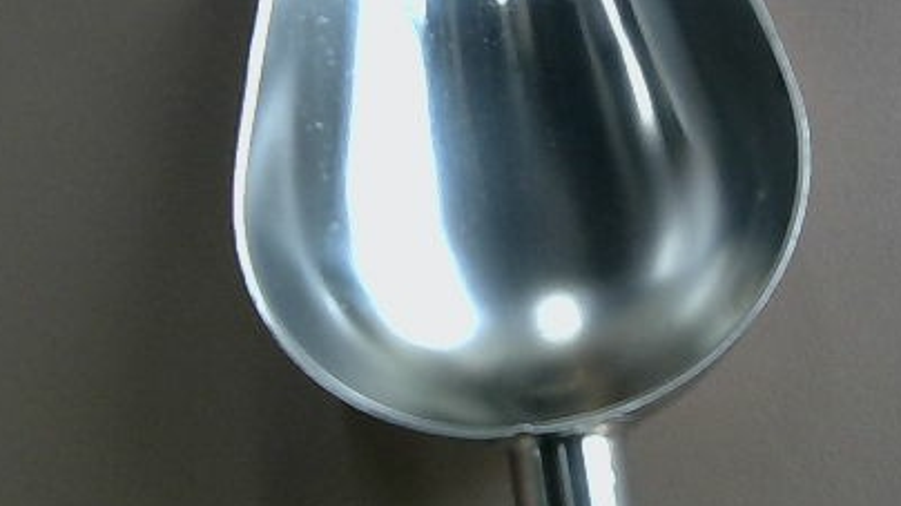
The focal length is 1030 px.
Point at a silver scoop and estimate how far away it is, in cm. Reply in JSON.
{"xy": [525, 168], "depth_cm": 19.2}
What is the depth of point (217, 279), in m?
0.214
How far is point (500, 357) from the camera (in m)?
0.176
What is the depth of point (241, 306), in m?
0.212
